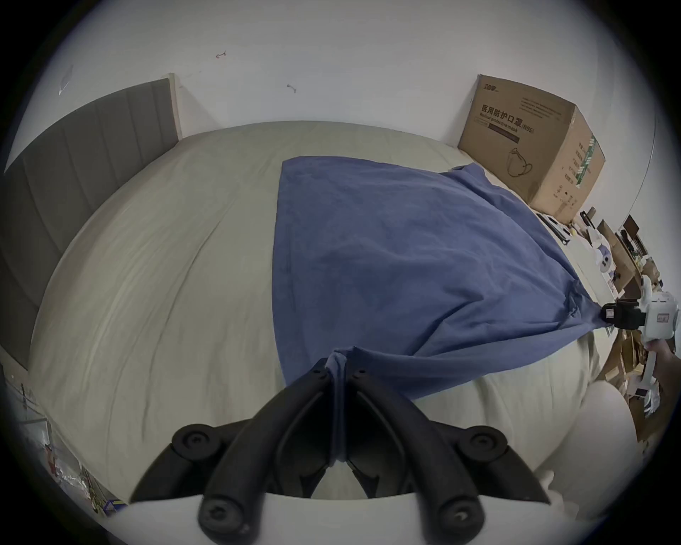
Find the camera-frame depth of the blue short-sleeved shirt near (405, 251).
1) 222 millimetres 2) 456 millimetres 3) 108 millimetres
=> 1
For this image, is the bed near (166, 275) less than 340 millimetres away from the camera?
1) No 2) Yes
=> 2
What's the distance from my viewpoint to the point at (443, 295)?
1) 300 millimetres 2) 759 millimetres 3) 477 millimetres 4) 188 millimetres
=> 4
